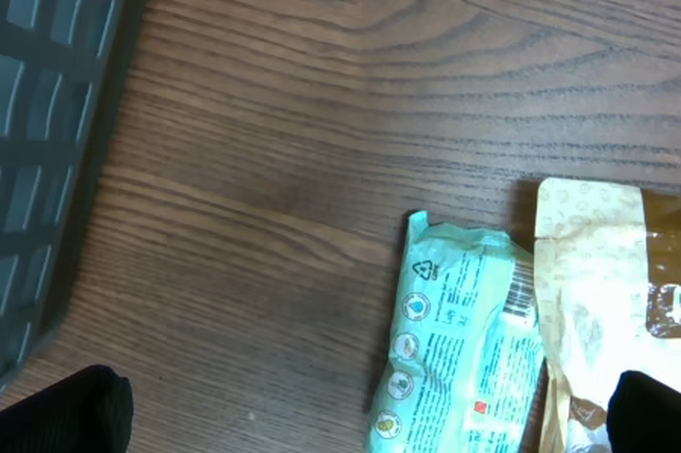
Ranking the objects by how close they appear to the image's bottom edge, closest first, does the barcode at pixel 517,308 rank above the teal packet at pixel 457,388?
no
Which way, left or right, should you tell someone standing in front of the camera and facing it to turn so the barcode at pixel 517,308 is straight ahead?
left
